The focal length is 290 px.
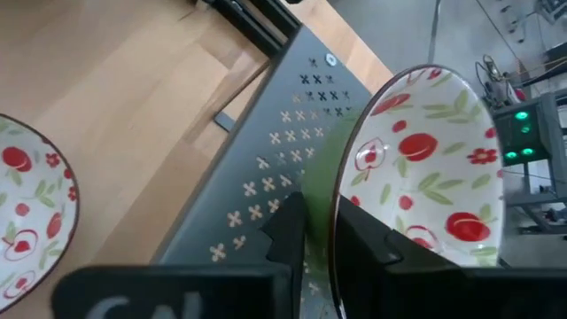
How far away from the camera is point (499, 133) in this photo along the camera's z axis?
2669 millimetres

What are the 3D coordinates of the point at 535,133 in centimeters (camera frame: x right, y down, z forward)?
(215.1, -22.0, 241.1)

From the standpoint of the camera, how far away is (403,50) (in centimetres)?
237.5

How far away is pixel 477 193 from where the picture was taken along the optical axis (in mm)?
153

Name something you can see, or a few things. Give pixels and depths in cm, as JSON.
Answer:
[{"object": "speckled bowl", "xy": [425, 168], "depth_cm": 16.0}, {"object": "grey perforated shelf", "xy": [267, 168], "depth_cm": 14.6}]

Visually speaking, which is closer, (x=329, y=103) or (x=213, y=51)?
(x=329, y=103)

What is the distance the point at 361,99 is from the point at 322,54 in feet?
0.14

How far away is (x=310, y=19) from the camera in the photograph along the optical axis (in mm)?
449

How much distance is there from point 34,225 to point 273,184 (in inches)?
6.69

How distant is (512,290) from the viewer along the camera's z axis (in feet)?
0.11

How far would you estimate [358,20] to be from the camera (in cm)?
208.5

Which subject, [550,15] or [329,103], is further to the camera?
[550,15]

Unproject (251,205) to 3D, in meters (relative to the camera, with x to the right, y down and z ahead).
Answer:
(-0.015, 0.022, 0.136)

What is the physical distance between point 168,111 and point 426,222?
0.793 feet

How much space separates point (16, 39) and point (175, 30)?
0.13 meters

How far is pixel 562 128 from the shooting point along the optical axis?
7.798 feet

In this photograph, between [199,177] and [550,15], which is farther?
[550,15]

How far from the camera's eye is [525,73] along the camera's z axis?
3623 millimetres
